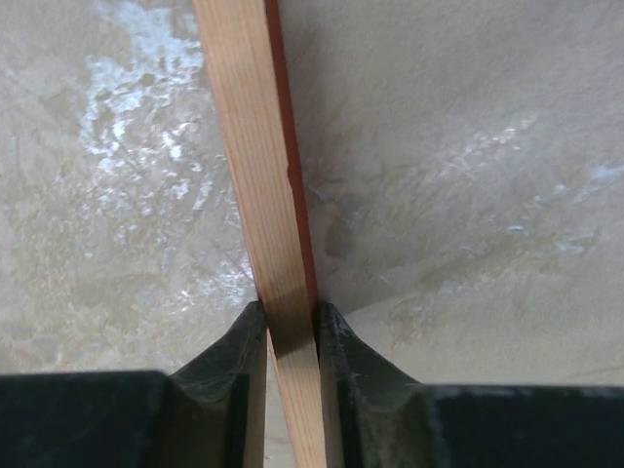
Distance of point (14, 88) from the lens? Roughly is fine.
0.12 m
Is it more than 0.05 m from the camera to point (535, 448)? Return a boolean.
false
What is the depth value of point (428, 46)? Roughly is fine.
0.11 m
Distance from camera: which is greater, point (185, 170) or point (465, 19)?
point (185, 170)
